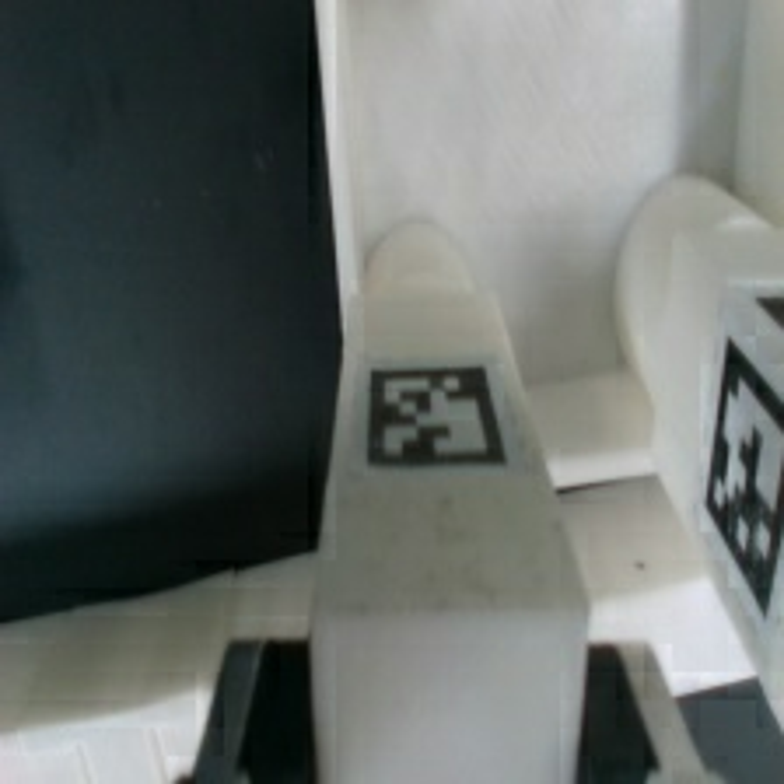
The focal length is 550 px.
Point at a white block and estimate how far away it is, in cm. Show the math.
Location: (449, 621)
Edges: (323, 540), (565, 540)
Size in the image = 565 - 323 = 242 px
Actual size ≈ 3.0 cm
Distance = focal length × actual size / size in the image = 550 × 3.0 / 242 = 6.8 cm
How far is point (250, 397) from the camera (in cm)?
15.4
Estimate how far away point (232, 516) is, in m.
0.16
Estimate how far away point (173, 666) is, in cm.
14.2
